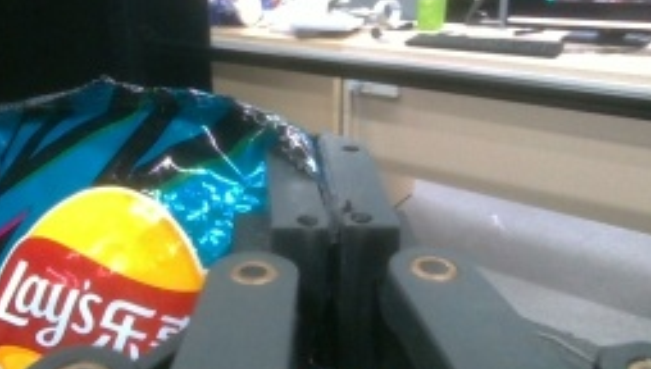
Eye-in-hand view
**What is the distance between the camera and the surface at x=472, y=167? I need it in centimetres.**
170 cm

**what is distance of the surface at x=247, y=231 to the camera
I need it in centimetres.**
9 cm

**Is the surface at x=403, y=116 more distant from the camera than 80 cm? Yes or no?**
yes

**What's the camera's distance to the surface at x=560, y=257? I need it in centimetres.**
204 cm

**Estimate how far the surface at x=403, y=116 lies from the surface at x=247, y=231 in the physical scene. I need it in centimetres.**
170 cm

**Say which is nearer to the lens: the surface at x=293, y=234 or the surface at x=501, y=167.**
the surface at x=293, y=234

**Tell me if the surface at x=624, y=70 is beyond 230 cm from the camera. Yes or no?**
no

